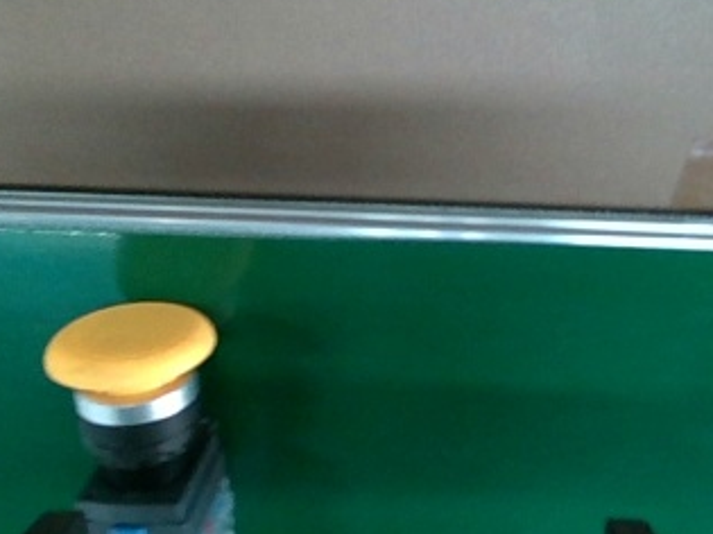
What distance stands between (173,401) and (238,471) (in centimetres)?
3.8

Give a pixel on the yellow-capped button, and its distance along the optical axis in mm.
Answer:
(134, 444), 214 mm

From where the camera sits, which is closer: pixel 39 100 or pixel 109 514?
pixel 109 514

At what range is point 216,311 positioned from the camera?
23.0 cm

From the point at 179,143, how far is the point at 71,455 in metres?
0.103

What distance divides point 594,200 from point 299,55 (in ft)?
0.343

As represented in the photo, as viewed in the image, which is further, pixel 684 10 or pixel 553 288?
pixel 684 10

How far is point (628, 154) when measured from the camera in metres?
0.271

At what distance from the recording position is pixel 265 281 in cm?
22.6

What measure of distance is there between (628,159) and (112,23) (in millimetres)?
170

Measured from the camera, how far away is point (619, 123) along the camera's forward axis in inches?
10.56

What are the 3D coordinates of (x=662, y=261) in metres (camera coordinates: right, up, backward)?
(0.075, 0.001, -0.211)

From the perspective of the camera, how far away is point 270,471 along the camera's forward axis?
0.241 m

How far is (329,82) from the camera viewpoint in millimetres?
277

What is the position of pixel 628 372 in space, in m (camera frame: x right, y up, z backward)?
(0.069, -0.027, -0.220)

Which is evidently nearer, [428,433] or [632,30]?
[428,433]

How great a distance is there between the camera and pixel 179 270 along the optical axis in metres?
0.228

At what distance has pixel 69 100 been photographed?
0.290m
